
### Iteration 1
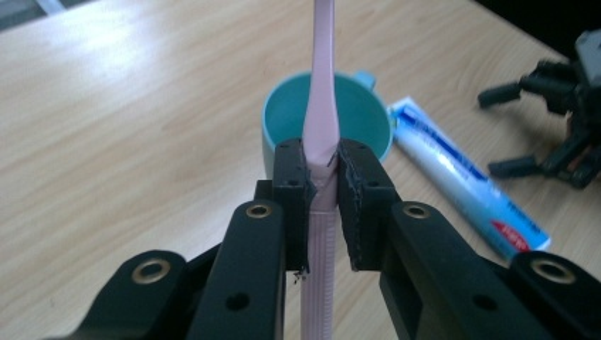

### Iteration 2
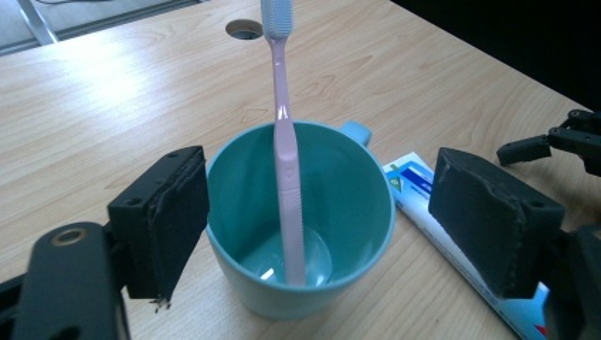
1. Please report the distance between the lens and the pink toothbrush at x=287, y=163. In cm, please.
In this image, the depth of the pink toothbrush at x=287, y=163 is roughly 15.5 cm.
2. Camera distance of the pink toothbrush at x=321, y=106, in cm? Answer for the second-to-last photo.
From the lens, the pink toothbrush at x=321, y=106 is about 10.2 cm away.
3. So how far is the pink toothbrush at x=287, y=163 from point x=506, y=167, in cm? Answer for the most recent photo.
The distance from the pink toothbrush at x=287, y=163 to point x=506, y=167 is 25.8 cm.
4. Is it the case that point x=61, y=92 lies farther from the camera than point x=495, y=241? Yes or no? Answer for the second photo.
Yes
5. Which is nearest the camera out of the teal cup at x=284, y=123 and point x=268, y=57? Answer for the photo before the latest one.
When the teal cup at x=284, y=123 and point x=268, y=57 are compared by distance to the camera, the closer is the teal cup at x=284, y=123.
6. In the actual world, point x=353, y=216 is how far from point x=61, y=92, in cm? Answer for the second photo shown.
The straight-line distance between point x=353, y=216 and point x=61, y=92 is 29.4 cm.
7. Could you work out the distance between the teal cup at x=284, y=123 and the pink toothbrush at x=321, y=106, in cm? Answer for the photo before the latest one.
From the teal cup at x=284, y=123 to the pink toothbrush at x=321, y=106 it is 14.2 cm.
